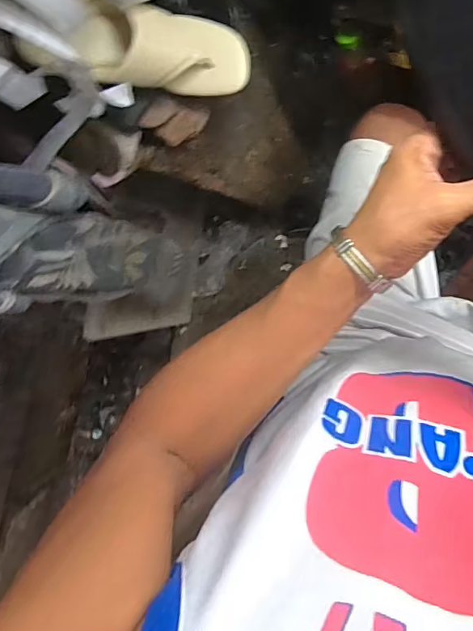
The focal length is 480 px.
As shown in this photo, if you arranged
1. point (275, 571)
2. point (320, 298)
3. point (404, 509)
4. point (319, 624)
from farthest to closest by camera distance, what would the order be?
point (320, 298)
point (404, 509)
point (275, 571)
point (319, 624)

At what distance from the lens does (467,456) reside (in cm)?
33.4

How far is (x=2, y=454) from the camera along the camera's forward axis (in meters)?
1.100

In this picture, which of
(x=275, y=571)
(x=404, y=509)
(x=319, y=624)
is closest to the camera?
(x=319, y=624)

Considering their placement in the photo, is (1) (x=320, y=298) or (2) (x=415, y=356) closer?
(1) (x=320, y=298)

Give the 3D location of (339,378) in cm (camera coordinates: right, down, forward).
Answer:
(9.0, 4.6, 40.8)

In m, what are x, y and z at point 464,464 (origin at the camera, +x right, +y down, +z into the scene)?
(0.156, 0.095, 0.328)

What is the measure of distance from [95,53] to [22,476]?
3.028 ft

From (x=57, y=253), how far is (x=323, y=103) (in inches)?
30.34

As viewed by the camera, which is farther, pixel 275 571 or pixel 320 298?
pixel 320 298

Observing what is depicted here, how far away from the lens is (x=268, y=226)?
1.081m

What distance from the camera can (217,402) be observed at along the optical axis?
1.233 ft

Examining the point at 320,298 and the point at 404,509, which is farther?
the point at 320,298

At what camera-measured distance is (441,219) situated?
0.299m

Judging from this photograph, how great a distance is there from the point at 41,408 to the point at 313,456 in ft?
3.036

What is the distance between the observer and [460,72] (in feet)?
0.909

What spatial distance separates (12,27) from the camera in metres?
0.358

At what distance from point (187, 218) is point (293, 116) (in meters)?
0.342

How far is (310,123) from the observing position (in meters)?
1.026

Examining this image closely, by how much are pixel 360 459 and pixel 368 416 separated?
0.172 feet

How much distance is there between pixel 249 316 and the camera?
37.7cm

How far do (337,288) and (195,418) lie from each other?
138 mm

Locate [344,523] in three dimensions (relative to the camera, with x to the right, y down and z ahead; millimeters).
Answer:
(62, 106, 281)
